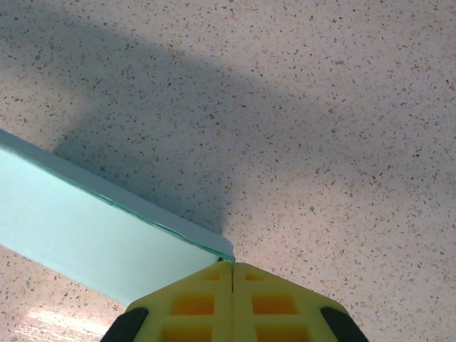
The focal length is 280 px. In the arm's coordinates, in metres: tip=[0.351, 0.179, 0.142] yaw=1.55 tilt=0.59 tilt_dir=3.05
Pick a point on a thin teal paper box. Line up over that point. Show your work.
Thin teal paper box: at (68, 220)
Going straight down, the gripper lands at: (224, 239)
Offset right in the picture ≈ -0.064 m
Offset up in the picture ≈ 0.019 m
Picture right, in the arm's axes = (cos(yaw), sin(yaw)) = (cos(1.55), sin(1.55)) = (0.021, 1.000)
Picture up, in the arm's axes = (-sin(yaw), cos(yaw)) = (-1.000, 0.021)
Move = offset right × picture right + offset up × picture up = -0.064 × (0.021, 1.000) + 0.019 × (-1.000, 0.021) = (-0.020, -0.064) m
Target = tip + move = (0.351, 0.179) + (-0.020, -0.064) = (0.331, 0.115) m
Distance to move = √((-0.020)² + (-0.064)²) = 0.067 m
Already lined up (within 0.02 m)? 0.067 ≥ 0.02, so no
